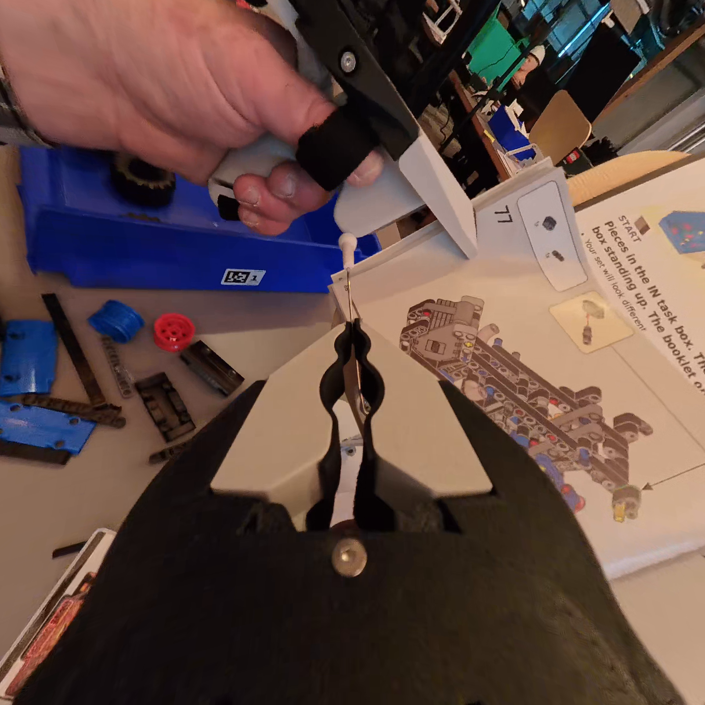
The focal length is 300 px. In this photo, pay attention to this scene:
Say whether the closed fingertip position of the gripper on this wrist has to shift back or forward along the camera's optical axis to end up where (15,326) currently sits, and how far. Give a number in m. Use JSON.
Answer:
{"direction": "forward", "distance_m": 0.061}

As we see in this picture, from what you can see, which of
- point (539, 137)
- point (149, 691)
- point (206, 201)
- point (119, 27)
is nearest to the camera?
point (149, 691)

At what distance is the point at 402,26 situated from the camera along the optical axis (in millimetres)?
1804

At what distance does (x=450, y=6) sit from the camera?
2074 millimetres

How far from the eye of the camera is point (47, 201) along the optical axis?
0.219 m

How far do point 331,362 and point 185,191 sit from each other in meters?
0.364

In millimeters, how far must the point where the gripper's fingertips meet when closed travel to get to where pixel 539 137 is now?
2076

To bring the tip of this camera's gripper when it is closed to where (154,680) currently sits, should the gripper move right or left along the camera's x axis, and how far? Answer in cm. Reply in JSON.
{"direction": "left", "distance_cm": 2.6}

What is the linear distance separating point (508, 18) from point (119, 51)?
6.450 m

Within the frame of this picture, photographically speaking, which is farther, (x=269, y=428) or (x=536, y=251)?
(x=536, y=251)

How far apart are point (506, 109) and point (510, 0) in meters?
5.151

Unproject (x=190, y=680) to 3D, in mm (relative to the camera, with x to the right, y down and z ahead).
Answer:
(-21, 42, 38)

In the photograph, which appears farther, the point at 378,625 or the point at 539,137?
the point at 539,137

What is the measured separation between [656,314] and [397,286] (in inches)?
5.02

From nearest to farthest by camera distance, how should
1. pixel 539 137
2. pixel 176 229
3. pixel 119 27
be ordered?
pixel 119 27 → pixel 176 229 → pixel 539 137

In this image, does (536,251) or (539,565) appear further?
(536,251)

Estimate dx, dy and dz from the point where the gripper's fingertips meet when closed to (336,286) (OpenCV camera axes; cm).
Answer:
(-1.0, -2.5, 2.4)

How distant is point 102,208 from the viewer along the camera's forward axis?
0.945 feet

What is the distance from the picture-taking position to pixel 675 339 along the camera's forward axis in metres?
0.143

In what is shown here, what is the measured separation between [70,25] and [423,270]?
0.579ft

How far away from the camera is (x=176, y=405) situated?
250 mm

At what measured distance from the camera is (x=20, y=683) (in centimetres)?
16.2

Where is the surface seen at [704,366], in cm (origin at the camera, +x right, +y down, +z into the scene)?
(16.6, 0.6, 13.9)

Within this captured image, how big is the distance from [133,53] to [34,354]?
20.8 cm

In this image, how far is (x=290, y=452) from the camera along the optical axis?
0.071m

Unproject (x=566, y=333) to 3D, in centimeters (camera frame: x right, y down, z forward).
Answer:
(10.3, -0.9, 14.3)

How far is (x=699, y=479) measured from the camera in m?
0.115
